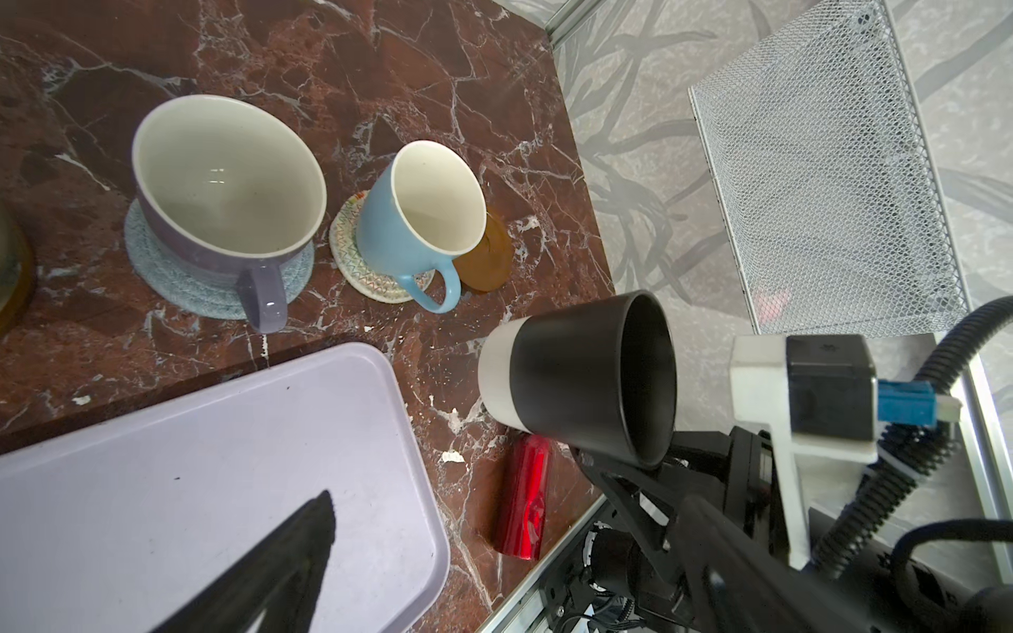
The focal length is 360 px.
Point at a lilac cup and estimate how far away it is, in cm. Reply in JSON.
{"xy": [219, 186], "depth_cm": 26.2}
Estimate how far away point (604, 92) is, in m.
0.662
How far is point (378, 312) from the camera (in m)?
0.335
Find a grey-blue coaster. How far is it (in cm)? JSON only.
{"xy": [164, 275], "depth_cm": 23.4}
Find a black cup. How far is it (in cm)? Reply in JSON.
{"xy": [581, 377], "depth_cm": 17.5}
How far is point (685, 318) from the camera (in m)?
0.637
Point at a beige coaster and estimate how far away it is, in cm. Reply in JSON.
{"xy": [351, 241], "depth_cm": 32.3}
